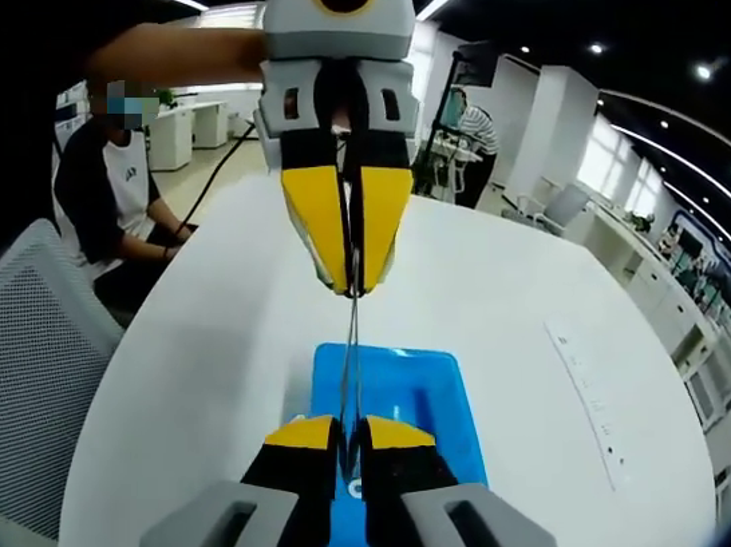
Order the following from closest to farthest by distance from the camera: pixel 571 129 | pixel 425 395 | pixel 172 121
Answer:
pixel 425 395 → pixel 172 121 → pixel 571 129

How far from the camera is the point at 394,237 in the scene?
0.101 m

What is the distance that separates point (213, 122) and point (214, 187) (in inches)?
65.21

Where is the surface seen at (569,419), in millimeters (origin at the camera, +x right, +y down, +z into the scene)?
(259, 176, 249)

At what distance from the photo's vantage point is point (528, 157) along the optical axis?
335.4 cm

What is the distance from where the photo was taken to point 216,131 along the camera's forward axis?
3.122 meters

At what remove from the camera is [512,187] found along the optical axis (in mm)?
3733

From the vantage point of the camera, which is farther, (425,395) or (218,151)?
(218,151)

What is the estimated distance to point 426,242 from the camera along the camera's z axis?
1.696 ft

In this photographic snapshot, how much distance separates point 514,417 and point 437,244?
0.347 m

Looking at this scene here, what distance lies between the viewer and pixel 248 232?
42.4cm

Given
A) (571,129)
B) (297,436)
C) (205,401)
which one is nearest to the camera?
(297,436)

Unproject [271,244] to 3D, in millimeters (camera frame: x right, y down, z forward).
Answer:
(-141, -46, 408)

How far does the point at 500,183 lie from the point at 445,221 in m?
4.232

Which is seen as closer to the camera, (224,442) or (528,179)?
(224,442)

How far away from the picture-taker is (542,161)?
10.174 feet

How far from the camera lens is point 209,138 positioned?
3149 mm

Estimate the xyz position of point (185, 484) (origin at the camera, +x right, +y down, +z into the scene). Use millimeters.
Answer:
(-133, 156, 133)

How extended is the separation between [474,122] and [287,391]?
6.458ft

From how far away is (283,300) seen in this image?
319 mm

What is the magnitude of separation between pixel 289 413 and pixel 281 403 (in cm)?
1.2

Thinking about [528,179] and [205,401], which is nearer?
[205,401]

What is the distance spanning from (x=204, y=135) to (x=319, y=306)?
4027 millimetres
